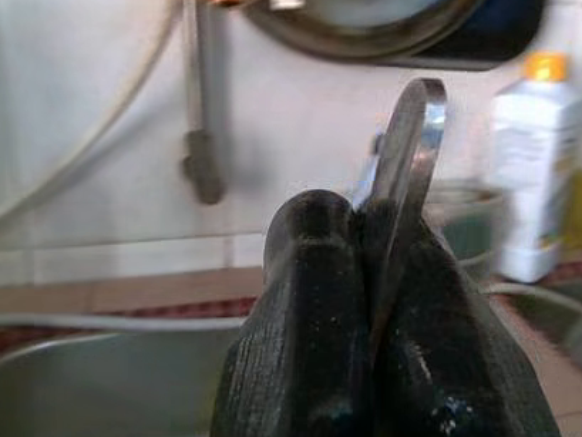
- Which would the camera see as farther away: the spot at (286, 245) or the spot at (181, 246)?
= spot at (181, 246)
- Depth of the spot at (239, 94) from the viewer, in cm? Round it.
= 54
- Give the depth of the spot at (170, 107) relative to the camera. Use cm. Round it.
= 52
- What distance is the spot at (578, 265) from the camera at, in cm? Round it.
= 63
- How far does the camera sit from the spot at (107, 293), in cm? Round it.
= 55
